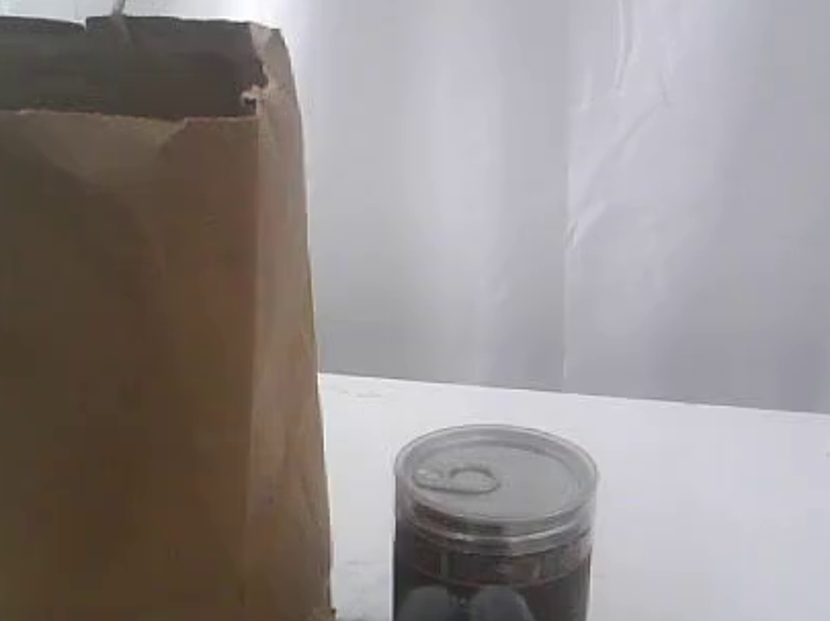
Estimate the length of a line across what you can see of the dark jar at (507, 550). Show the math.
Physical size ≈ 7.2 cm
Edge pixels: (394, 541), (590, 557)
Size in the image = √((590 - 394)² + (557 - 541)²) = 197 px
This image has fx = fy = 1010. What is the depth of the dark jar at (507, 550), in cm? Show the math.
Distance from the camera = focal length · physical size / size in the image = 1010 · 7.2 / 197 = 36.9 cm
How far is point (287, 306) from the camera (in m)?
0.34
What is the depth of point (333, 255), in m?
0.84
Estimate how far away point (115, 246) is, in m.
0.24
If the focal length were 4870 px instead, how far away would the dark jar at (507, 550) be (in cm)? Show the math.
Distance from the camera = focal length · physical size / size in the image = 4870 · 7.2 / 197 = 178.0 cm
